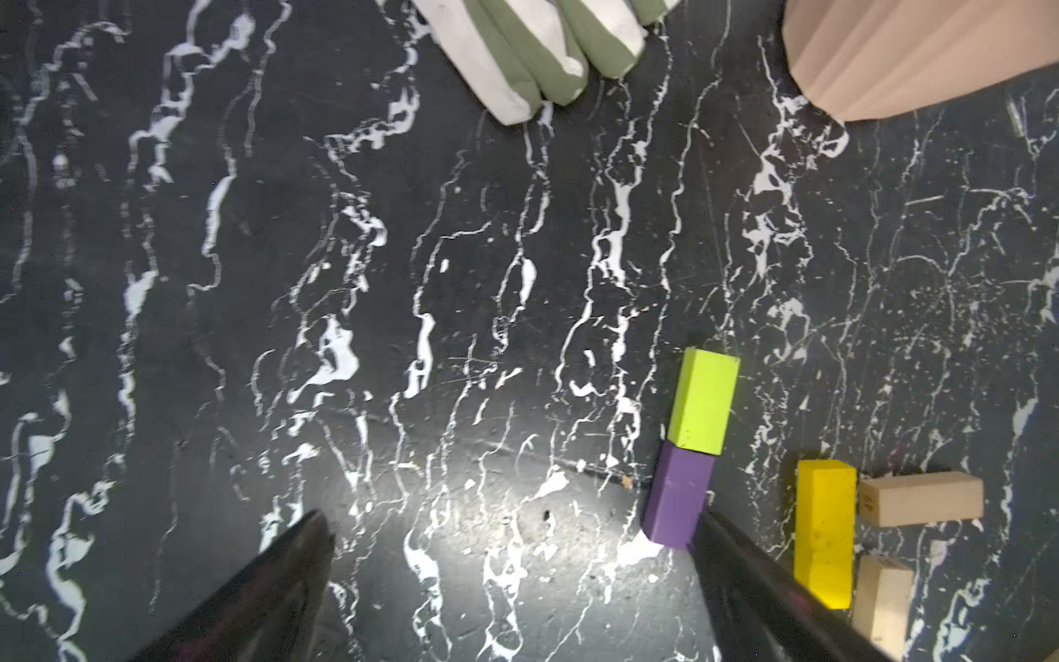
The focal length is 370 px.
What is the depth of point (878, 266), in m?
0.255
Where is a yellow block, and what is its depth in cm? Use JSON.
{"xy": [825, 508], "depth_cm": 24.5}
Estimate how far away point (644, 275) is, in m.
0.247
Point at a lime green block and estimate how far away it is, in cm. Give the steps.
Location: (696, 423)
Endpoints: (692, 450), (713, 353)
Apparent size = √((713 − 692)² + (450 − 353)²) = 99 px
Real size ≈ 6.0 cm
Depth = focal length × real size / apparent size = 370 × 6.0 / 99 = 22.4 cm
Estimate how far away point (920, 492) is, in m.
0.248
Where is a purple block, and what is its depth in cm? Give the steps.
Location: (682, 470)
Endpoints: (665, 545), (688, 450)
Apparent size = √((688 − 665)² + (545 − 450)²) = 98 px
Real size ≈ 5.9 cm
Depth = focal length × real size / apparent size = 370 × 5.9 / 98 = 22.3 cm
